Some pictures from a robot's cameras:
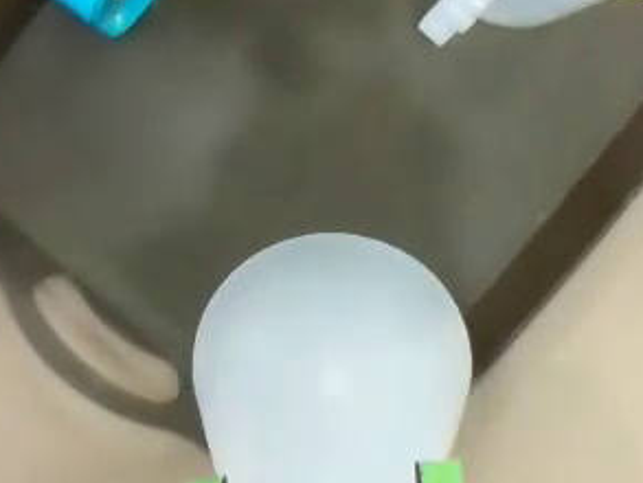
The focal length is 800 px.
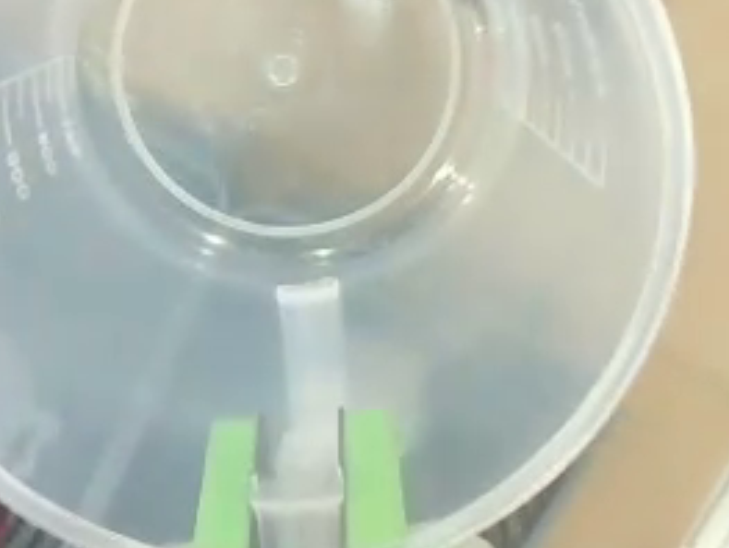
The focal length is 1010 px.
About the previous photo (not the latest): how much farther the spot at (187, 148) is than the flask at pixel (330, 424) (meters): 0.209
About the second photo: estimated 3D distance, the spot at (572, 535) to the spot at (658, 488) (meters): 0.067
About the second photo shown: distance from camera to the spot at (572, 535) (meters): 0.673
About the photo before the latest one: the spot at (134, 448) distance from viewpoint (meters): 0.391
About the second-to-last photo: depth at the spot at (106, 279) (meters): 0.376
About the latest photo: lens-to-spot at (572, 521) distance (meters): 0.670
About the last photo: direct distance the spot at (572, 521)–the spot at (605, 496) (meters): 0.028
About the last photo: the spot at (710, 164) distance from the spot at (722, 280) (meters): 0.075
